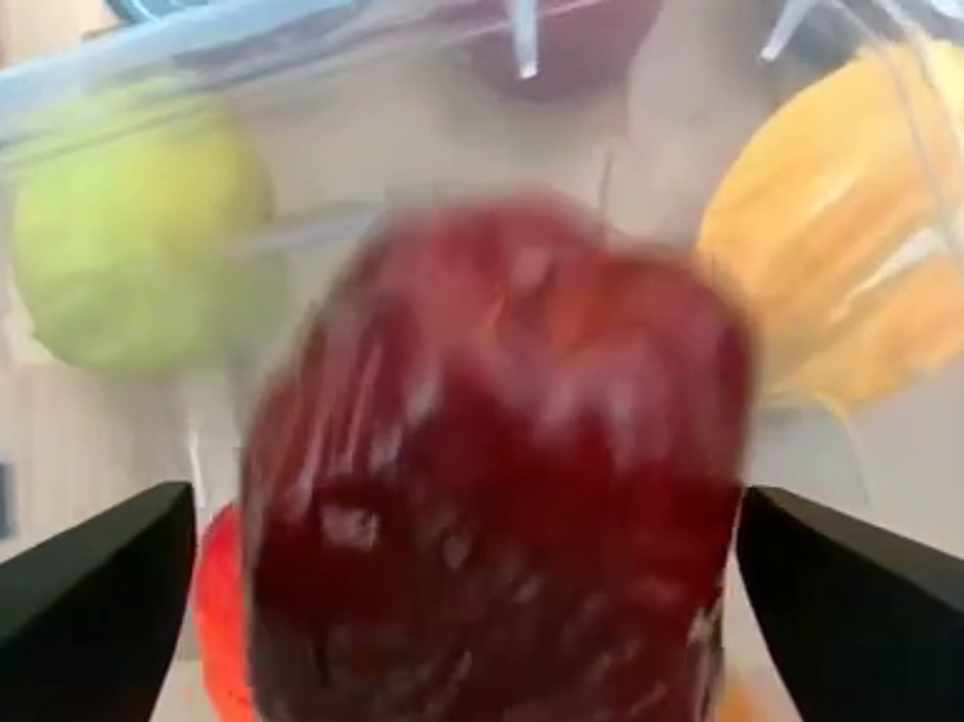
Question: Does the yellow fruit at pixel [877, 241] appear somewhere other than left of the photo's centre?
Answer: yes

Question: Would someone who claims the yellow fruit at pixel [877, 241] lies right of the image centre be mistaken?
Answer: no

